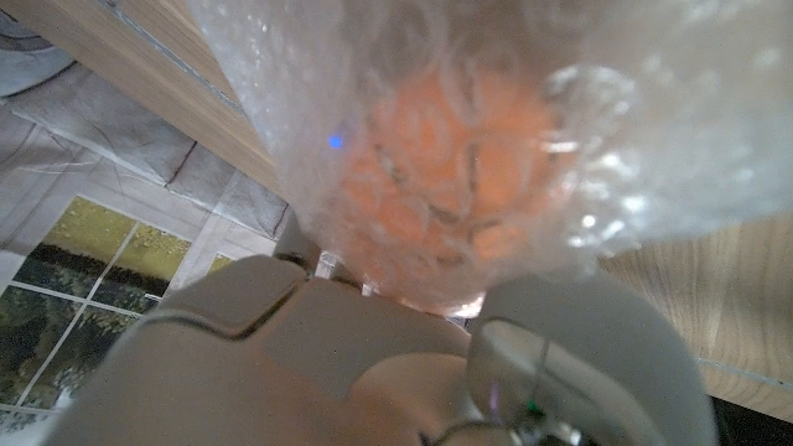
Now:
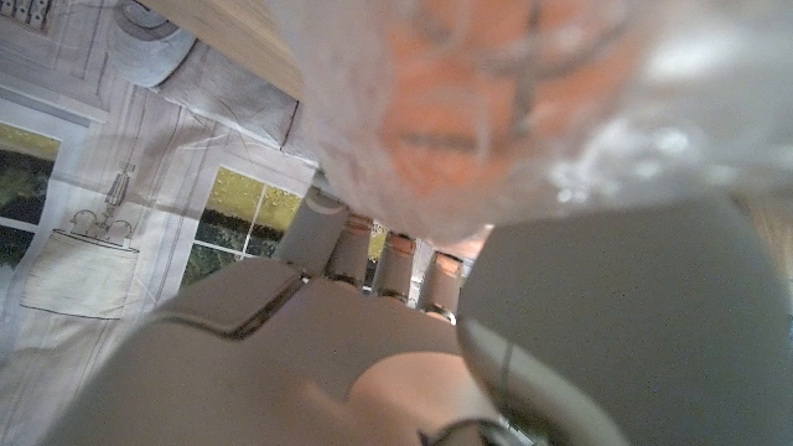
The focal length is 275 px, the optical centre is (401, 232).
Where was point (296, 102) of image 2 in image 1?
[194, 142]
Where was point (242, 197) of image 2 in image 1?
[101, 233]
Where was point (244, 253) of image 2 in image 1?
[89, 300]
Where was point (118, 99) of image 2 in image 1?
out of view
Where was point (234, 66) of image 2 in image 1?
[122, 96]
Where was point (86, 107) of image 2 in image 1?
out of view
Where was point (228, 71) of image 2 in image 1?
[113, 99]
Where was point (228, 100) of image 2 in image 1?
[106, 128]
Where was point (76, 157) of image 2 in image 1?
out of view
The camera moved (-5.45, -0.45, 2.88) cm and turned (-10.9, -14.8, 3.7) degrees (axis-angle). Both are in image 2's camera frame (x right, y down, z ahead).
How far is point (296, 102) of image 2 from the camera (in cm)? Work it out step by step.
Match in image 1: (194, 142)
Lens distortion: small, but non-square pixels can throw off triangulation
Depth: about 50.0 cm
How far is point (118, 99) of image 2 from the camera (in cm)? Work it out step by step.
Match in image 1: out of view, so can't triangulate
Depth: about 40.5 cm
